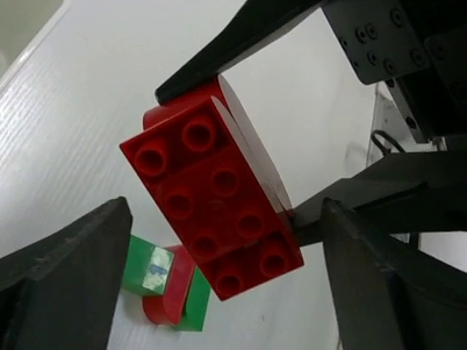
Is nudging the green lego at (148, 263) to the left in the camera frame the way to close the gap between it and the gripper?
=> no
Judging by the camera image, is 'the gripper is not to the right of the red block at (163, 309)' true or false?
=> false
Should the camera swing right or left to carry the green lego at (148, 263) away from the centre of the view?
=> right
